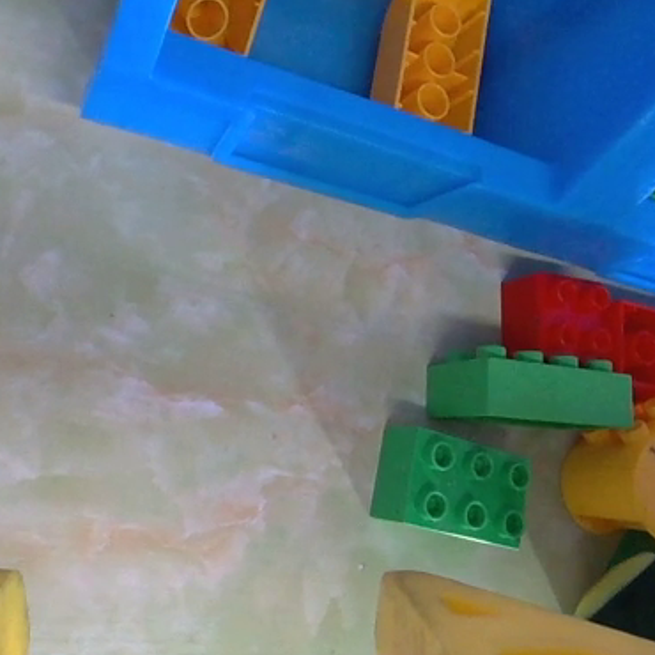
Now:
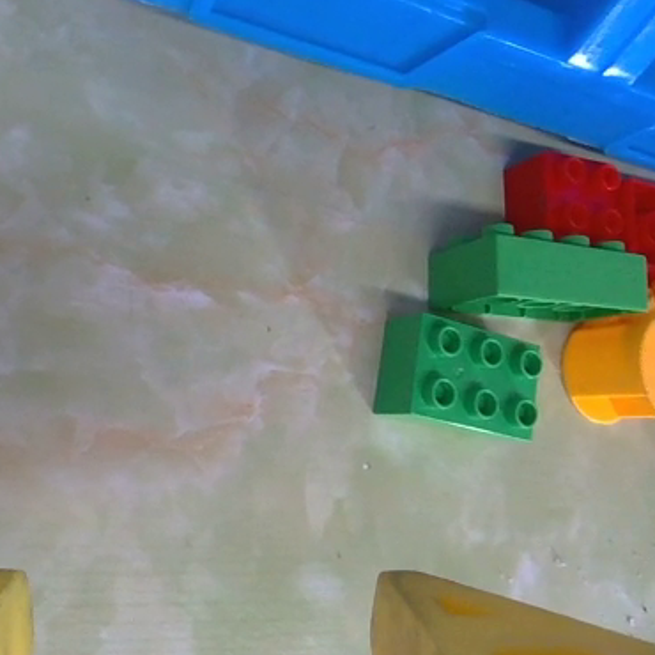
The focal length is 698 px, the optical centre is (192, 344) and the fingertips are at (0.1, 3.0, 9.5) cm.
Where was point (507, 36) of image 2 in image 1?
[500, 185]
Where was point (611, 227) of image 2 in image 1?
[601, 345]
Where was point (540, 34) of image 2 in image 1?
[531, 182]
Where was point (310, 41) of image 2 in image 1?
[321, 180]
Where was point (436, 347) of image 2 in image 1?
[429, 461]
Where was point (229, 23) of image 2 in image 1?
[247, 164]
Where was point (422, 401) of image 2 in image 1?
[415, 511]
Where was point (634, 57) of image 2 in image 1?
[618, 206]
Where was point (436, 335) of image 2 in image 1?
[430, 450]
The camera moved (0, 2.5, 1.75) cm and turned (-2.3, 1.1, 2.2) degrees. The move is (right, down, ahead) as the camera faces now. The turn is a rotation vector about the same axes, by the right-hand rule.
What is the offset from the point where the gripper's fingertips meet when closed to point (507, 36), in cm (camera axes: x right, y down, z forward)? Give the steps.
In image 1: (500, 185)
Lens distortion: small
With the camera's turn undone = (500, 185) rotated by (2.3, -1.1, -2.2) degrees = (480, 145)
Parallax in y = 145 − 36 = 109 px
Pixels from centre = 145 − 344 = -199 px
Depth = (focal length × move down − pixels from centre × move ahead) ÷ parallax = (698 × 2.5 − (-199) × 1.75) ÷ 109 = (1745 − (-348.25)) ÷ 109 = 2093.25 ÷ 109 = 19.2 cm
Right of the camera = (x − centre x) × depth ÷ focal length = (507 − 192) × 19.2 ÷ 698 = 8.7 cm
Down from the camera = (y − centre y) × depth ÷ focal length = (36 − 344) × 19.2 ÷ 698 = -8.5 cm
From the fingertips = (right, down, depth) − fingertips = (8.7, -8.5, 19.2) − (0.1, 3.0, 9.5) = (8.6, -11.5, 9.7) cm
Between the fingers? no
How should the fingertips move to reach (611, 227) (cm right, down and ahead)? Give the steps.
In image 1: (601, 345)
Lens distortion: small
With the camera's turn undone = (601, 345) rotated by (2.3, -1.1, -2.2) degrees = (583, 302)
Parallax in y = 302 − 227 = 75 px
Pixels from centre = 302 − 344 = -42 px
Depth = (focal length × move down − pixels from centre × move ahead) ÷ parallax = (698 × 2.5 − (-42) × 1.75) ÷ 75 = (1745 − (-73.5)) ÷ 75 = 1818.5 ÷ 75 = 24.2 cm
Right of the camera = (x − centre x) × depth ÷ focal length = (611 − 192) × 24.2 ÷ 698 = 14.5 cm
Down from the camera = (y − centre y) × depth ÷ focal length = (227 − 344) × 24.2 ÷ 698 = -4.1 cm
From the fingertips = (right, down, depth) − fingertips = (14.5, -4.1, 24.2) − (0.1, 3.0, 9.5) = (14.4, -7.1, 14.7) cm
Between the fingers? no
